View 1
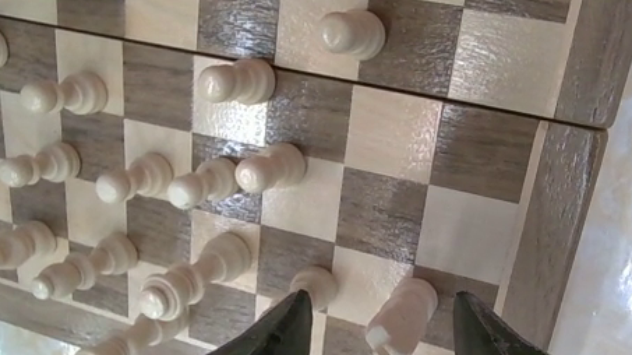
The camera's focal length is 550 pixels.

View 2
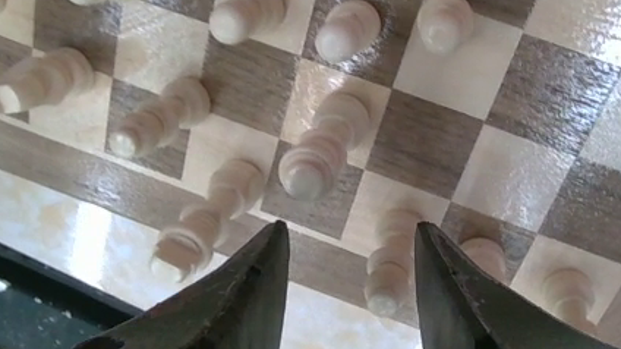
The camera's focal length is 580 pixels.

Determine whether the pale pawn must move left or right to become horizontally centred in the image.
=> Right.
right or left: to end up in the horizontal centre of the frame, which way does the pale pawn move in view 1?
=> Right.
